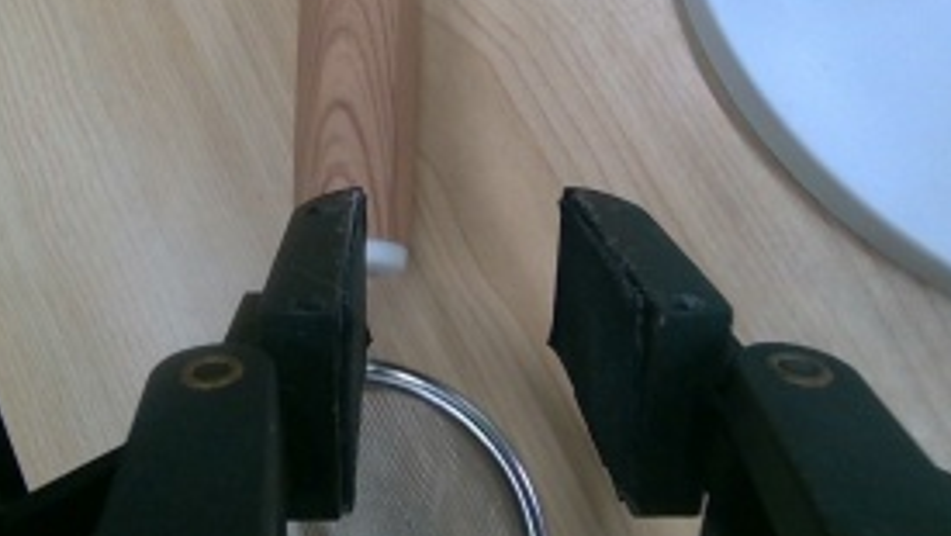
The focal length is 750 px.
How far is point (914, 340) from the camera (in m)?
0.136
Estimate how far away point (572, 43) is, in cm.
15.5
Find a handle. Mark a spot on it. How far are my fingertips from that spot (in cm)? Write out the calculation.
Where the fingertips would meet: pixel (479, 271), depth ≈ 11.2 cm
Handle: pixel (361, 22), depth ≈ 14.1 cm
Forward = object depth - fingertip depth = 14.1 - 11.2 = 2.9 cm
Right of the fingertips ≈ -2.0 cm
Down from the fingertips ≈ -4.5 cm
Straight-line distance = √(forward² + right² + down²) = √(2.9² + (-2.0)² + (-4.5)²) = 5.7 cm
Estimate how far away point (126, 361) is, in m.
0.169
